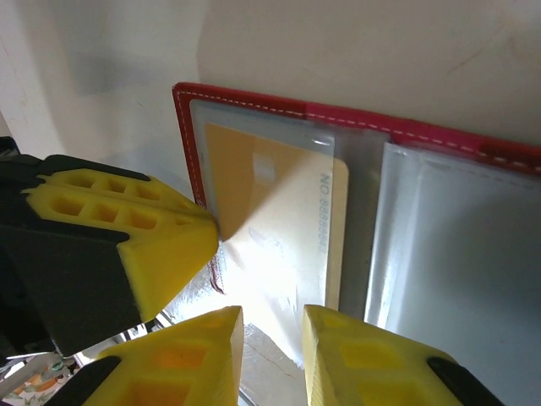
- i need the depth for the point at x=81, y=234
[cm] No need to be exact.
- 10 cm
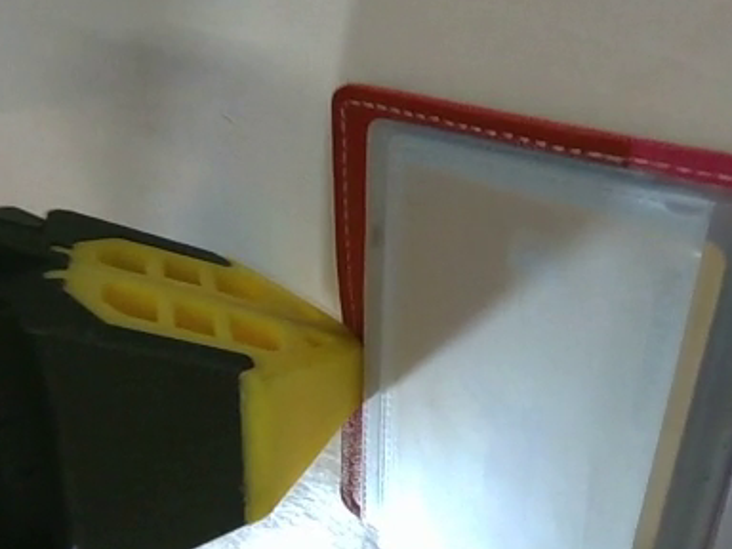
- i need the depth for the point at x=488, y=277
[cm] No need to be exact.
- 12 cm
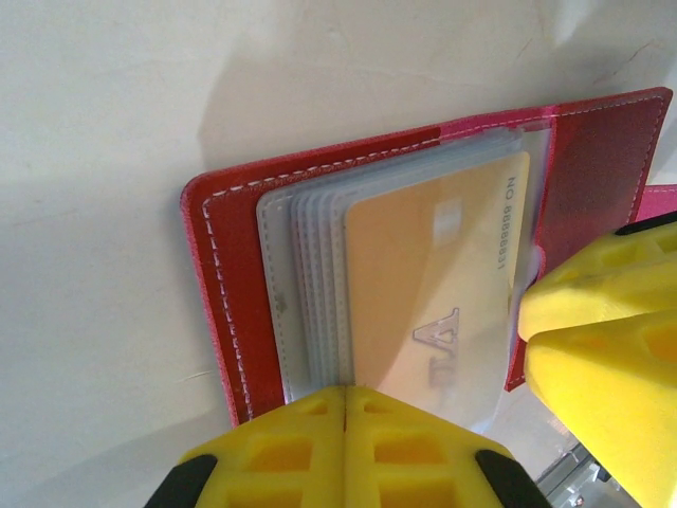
- i need the depth for the point at x=255, y=193
[cm] No need to be exact.
- 7 cm
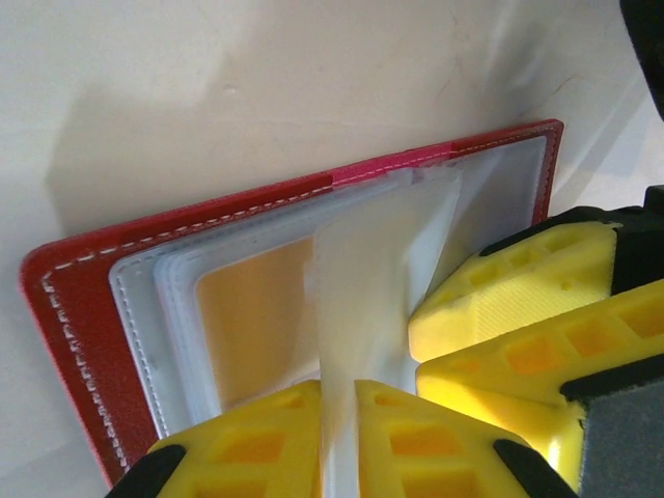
- i need the depth for the point at x=68, y=450
[cm] No need to be exact.
- 8 cm
